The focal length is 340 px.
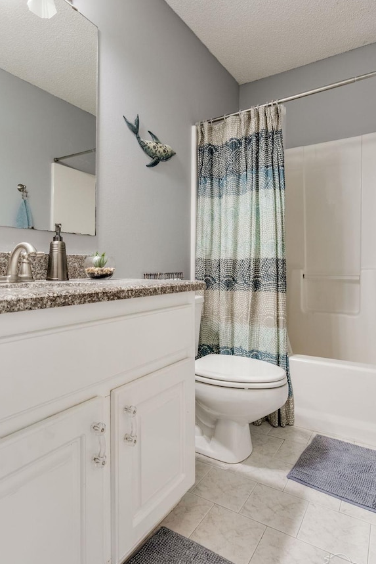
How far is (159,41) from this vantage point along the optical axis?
1.92m

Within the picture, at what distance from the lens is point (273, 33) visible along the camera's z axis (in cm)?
223

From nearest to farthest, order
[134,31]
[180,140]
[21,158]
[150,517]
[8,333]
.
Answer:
[8,333], [150,517], [21,158], [134,31], [180,140]

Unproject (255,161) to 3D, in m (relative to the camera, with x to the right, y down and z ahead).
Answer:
(0.39, -0.70, 1.99)

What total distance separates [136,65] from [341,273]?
185 centimetres

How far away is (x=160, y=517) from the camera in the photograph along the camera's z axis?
105cm

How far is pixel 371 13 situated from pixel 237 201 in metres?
1.37

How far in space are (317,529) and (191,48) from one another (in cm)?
261

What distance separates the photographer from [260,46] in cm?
236

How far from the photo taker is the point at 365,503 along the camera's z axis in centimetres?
132

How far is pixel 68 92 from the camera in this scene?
1392 mm

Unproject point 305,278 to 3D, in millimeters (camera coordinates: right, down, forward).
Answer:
(886, -29, 2596)

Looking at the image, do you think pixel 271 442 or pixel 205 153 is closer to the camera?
pixel 271 442

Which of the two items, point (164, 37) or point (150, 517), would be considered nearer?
point (150, 517)

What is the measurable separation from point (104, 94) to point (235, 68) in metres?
1.52

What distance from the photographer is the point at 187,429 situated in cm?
118

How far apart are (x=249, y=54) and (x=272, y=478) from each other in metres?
2.66

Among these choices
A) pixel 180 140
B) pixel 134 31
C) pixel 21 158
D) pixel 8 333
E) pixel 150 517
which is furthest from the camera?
pixel 180 140

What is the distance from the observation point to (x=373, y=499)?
1.34m

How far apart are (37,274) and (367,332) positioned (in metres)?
2.11

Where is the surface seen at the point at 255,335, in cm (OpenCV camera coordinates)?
(40, 32, 201)

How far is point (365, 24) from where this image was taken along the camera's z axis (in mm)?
2159

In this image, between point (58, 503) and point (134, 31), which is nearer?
point (58, 503)
